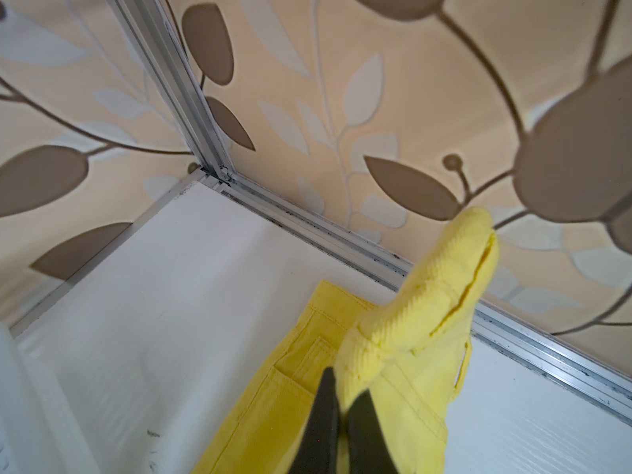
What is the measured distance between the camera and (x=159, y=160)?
0.41 meters

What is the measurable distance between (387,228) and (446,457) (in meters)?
0.23

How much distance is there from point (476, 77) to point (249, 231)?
0.30 metres

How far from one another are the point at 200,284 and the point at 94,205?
0.17 meters

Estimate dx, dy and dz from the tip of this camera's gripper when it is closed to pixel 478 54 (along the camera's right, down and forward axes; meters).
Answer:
(0.098, -0.160, 0.068)

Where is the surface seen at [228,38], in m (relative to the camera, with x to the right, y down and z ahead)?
(-0.093, -0.199, 0.290)

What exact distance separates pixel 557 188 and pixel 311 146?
25.0 centimetres

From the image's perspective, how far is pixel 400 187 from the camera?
0.29 m

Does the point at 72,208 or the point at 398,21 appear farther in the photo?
the point at 72,208

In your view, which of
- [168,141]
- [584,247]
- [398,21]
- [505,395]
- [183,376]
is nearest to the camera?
[398,21]

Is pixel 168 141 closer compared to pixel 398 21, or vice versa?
pixel 398 21

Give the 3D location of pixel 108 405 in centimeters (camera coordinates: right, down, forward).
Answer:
(-20.0, 15.3, 27.7)

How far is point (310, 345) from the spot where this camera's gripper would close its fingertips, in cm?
19.7

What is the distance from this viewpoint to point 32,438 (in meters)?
0.27

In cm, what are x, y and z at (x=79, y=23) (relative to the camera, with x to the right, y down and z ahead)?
(-24.1, -20.4, 28.9)

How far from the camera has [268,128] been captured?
1.192ft

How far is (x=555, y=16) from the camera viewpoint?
131mm

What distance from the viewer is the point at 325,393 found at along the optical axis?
8.2 centimetres

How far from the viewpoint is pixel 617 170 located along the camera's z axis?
0.16m

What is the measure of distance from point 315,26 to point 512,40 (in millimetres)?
148

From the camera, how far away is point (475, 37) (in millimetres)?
159

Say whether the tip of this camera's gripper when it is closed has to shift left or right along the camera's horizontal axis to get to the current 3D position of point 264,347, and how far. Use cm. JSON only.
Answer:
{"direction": "left", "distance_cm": 6.1}

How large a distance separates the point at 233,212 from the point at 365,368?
13.81 inches

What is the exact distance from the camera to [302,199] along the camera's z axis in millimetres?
435

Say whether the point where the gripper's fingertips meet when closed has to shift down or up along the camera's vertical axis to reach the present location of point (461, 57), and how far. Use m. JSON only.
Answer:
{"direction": "up", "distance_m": 0.162}

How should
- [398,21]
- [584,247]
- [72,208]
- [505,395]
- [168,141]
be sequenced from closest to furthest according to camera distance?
1. [398,21]
2. [584,247]
3. [505,395]
4. [72,208]
5. [168,141]
